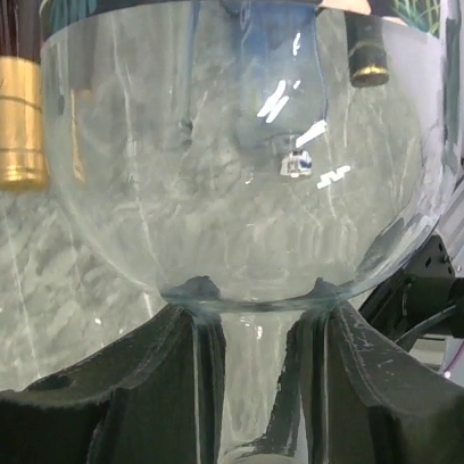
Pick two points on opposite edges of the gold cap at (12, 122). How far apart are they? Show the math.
True span ≈ 6.5 cm
Endpoints: (8, 57), (17, 191)
Span in the image = √((17 − 8)² + (191 − 57)²) = 134 px
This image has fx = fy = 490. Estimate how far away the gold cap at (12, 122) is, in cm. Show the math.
Distance = focal length × true span ÷ span in the image = 490 × 6.5 ÷ 134 = 23.8 cm
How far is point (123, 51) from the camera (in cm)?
9.0
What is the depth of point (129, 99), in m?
0.092
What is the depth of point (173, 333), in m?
0.100
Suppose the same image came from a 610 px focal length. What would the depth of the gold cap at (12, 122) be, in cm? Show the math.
Distance = focal length × true span ÷ span in the image = 610 × 6.5 ÷ 134 = 29.6 cm
